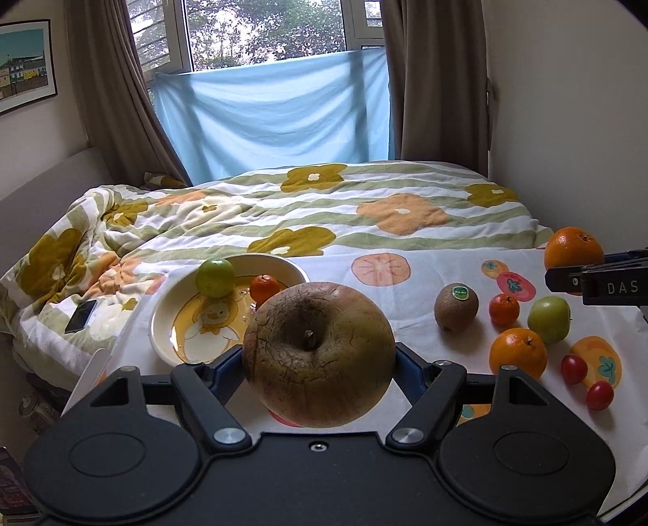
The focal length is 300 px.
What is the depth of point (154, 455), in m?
0.049
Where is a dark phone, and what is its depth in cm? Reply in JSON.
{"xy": [77, 322], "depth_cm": 63.7}
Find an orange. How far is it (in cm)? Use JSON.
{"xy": [521, 347], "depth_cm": 21.8}
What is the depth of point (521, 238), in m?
0.709
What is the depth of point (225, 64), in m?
1.250
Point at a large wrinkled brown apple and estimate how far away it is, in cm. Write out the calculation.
Position in the image: (318, 346)
Opposite edges: (242, 355), (395, 355)
Apparent size = 395 - 242 = 153 px
True size ~ 6.3 cm
Depth = focal length * true size / apparent size = 300 * 6.3 / 153 = 12.4 cm
